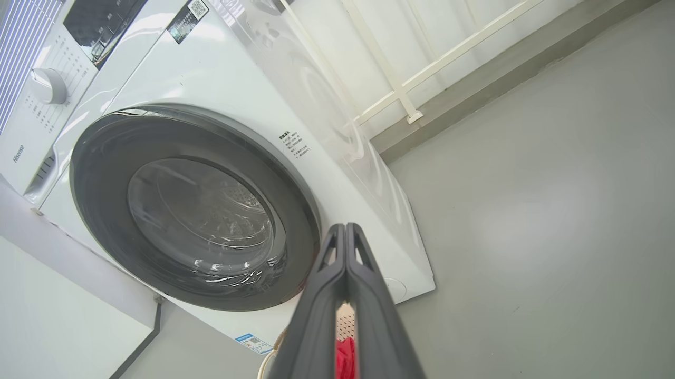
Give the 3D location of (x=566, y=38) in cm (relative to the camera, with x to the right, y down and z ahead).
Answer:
(89.4, -68.0, 95.0)

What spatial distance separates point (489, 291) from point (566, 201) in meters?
0.285

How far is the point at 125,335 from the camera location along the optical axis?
5.314 ft

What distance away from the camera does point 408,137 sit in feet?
4.004

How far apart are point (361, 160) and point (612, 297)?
0.517 m

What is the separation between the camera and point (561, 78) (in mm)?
913

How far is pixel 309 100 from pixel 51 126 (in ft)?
1.567

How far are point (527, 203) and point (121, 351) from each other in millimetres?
2319

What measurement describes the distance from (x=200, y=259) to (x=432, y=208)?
707 mm

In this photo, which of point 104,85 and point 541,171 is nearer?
point 104,85

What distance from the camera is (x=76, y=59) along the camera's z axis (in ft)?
1.259

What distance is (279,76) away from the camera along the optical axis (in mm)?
408

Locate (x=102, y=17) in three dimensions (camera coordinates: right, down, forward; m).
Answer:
(-0.340, -0.284, 0.351)

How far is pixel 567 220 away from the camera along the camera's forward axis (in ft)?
1.813

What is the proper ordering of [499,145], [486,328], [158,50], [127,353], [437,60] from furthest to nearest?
[127,353], [437,60], [499,145], [486,328], [158,50]

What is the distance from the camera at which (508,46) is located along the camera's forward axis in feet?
3.833

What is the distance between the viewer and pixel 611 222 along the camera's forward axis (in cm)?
48.9

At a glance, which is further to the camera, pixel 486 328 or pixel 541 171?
pixel 541 171

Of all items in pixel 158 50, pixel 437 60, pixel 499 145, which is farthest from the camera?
pixel 437 60

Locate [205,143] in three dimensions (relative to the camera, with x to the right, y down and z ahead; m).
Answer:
(-0.203, -0.105, 0.396)

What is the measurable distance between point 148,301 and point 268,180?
81.63 inches

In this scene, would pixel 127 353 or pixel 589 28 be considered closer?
pixel 589 28

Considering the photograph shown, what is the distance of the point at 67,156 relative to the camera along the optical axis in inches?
18.46
